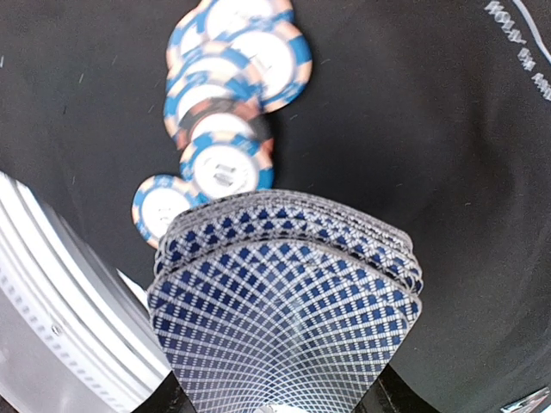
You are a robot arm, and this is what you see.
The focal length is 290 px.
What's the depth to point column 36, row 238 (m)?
0.155
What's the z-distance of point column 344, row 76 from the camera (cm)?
11.1
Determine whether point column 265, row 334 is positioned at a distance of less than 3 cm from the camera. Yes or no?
No
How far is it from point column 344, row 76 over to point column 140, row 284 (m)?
0.154
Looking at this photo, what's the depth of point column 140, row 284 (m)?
0.156
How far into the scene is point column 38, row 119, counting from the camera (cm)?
12.4
